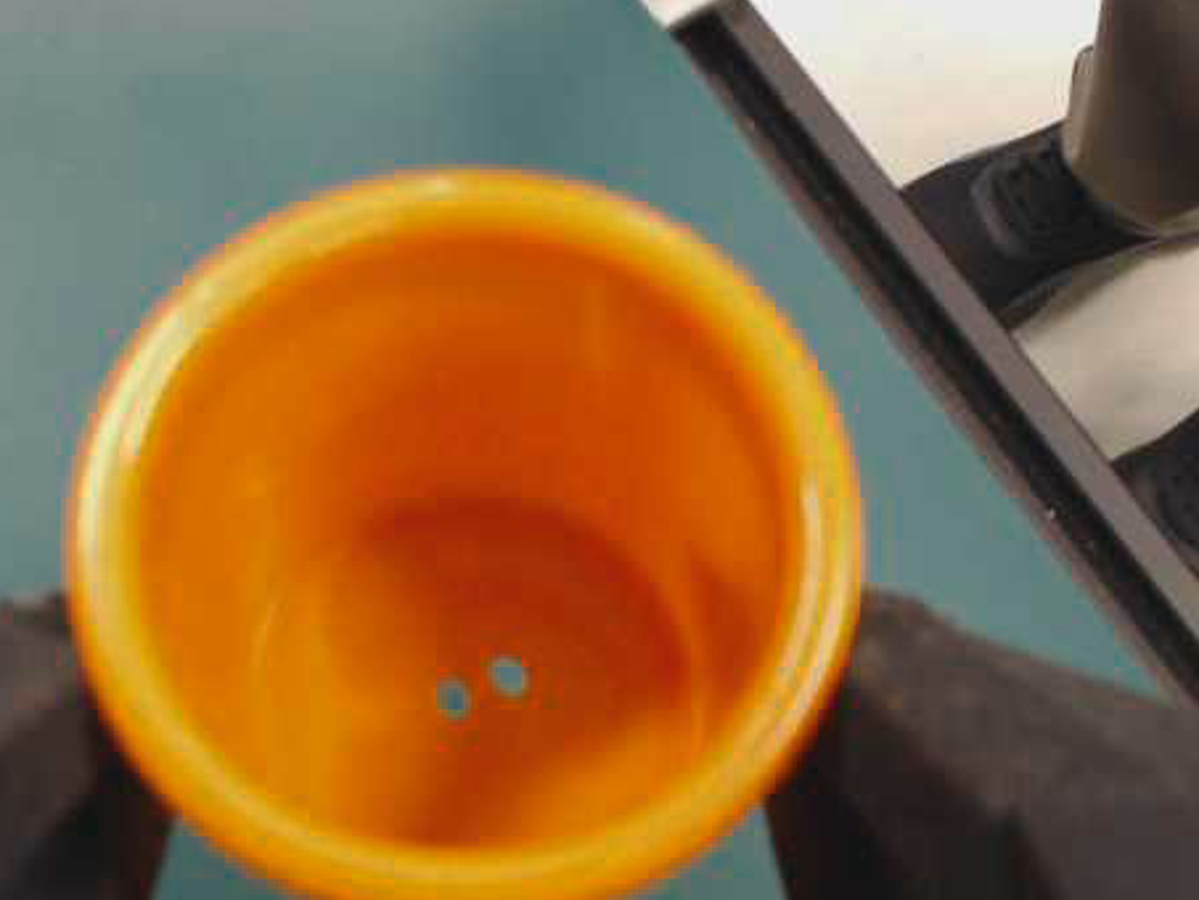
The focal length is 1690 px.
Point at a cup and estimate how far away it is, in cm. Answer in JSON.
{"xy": [467, 543], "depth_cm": 17.2}
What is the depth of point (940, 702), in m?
0.106
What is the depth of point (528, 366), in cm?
15.4
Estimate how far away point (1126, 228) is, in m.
0.852
